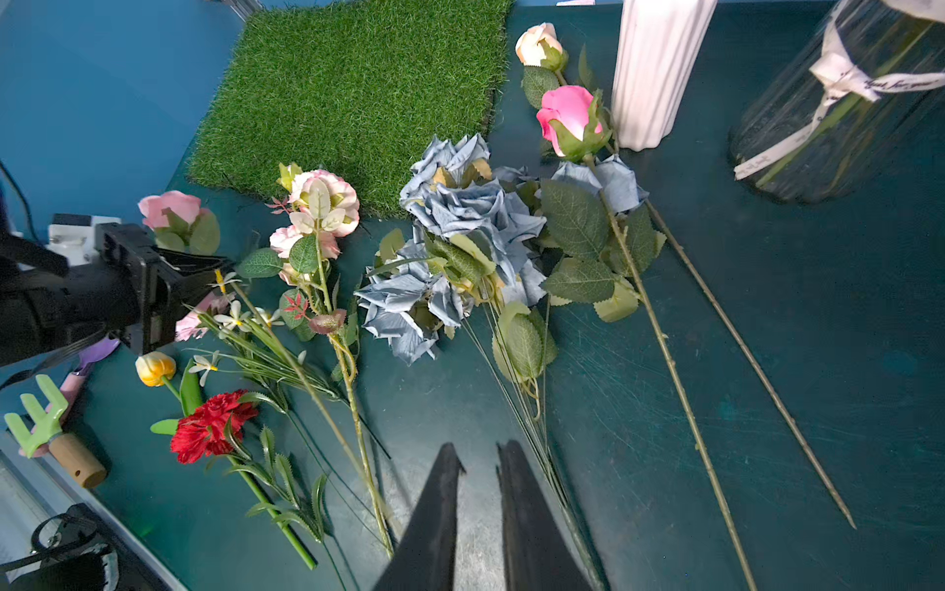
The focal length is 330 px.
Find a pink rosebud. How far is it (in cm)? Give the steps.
Pixel: (566, 103)
Endpoints: (537, 112), (586, 125)
Span in pixels = sqrt((586 - 537)^2 + (125 - 112)^2) = 51 px
Real span ≈ 4.3 cm
Depth = focal length * real span / span in pixels = 330 * 4.3 / 51 = 27.8 cm
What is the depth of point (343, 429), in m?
0.341
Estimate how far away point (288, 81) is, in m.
0.510
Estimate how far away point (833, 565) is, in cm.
21.9
